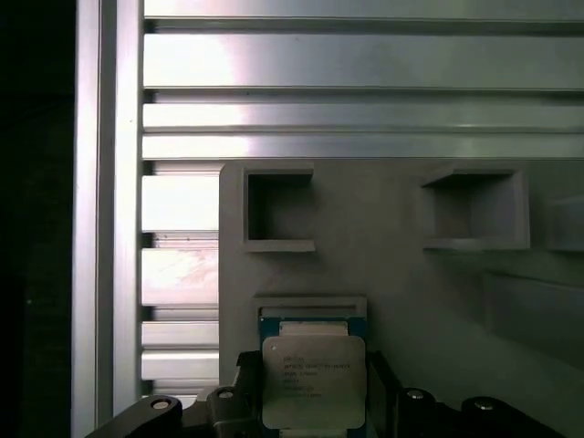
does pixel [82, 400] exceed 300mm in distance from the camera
no
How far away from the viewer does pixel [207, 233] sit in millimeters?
Somewhere near 200mm.
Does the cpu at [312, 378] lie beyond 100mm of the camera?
yes
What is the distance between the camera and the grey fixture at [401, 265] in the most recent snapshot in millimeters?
Depth: 193mm.
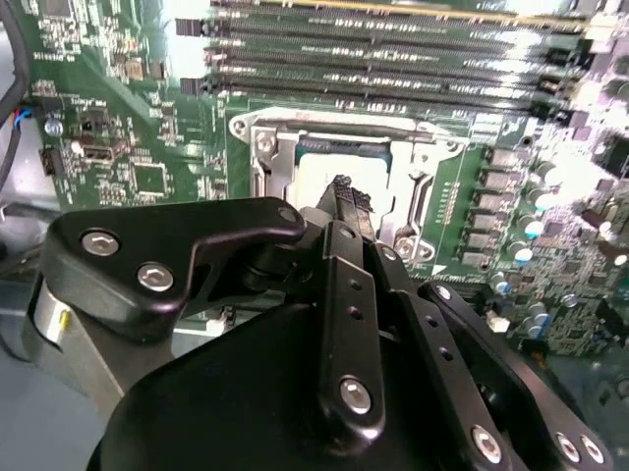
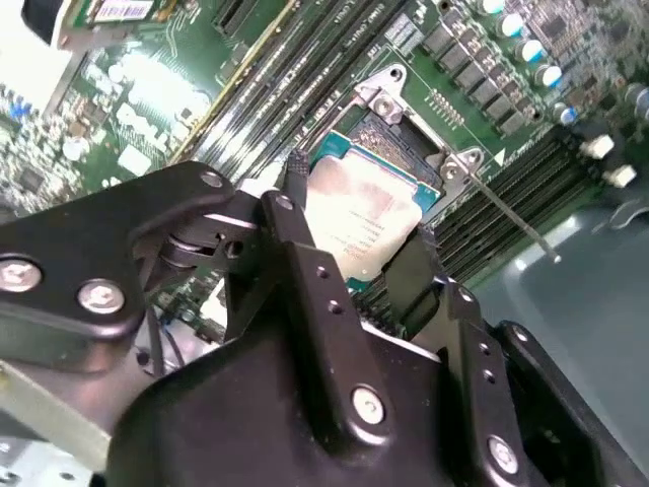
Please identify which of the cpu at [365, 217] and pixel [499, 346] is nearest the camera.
Pixel [499, 346], I think.
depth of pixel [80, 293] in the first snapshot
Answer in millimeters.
I'd say 195mm.
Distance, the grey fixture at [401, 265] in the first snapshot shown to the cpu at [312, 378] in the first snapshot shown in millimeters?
About 80mm, straight-line.
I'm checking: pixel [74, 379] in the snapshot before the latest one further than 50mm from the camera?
yes
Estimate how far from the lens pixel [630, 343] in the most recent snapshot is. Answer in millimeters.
It's about 153mm away.
